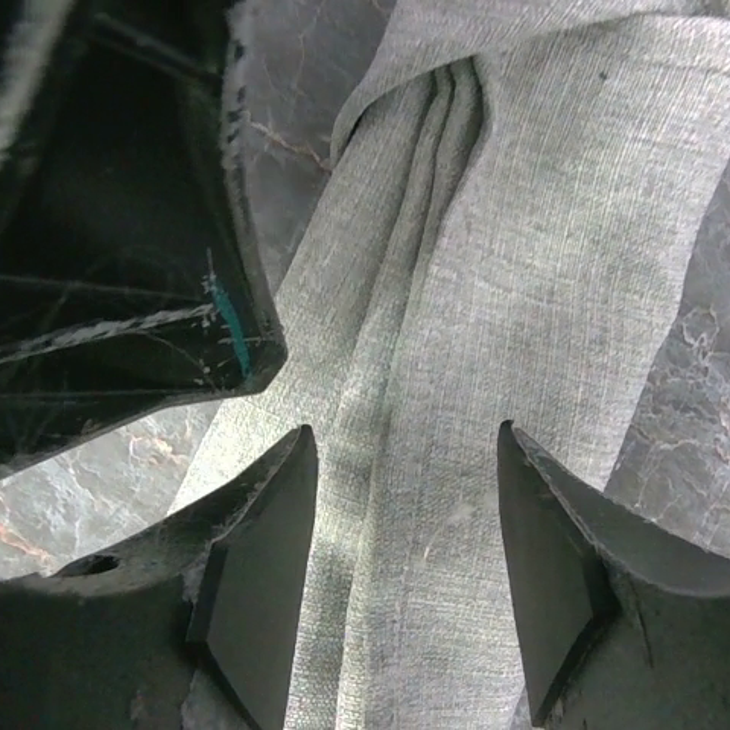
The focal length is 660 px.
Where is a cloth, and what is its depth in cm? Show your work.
Position in the image: (539, 122)
Opposite edges: (288, 276), (631, 413)
Span in pixels = sqrt((631 - 288)^2 + (413 - 276)^2) = 369 px
Physical span ≈ 9.4 cm
Depth = focal length * physical span / span in pixels = 660 * 9.4 / 369 = 16.8 cm
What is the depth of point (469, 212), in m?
0.157
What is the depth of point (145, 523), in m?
0.184
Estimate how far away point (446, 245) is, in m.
0.157
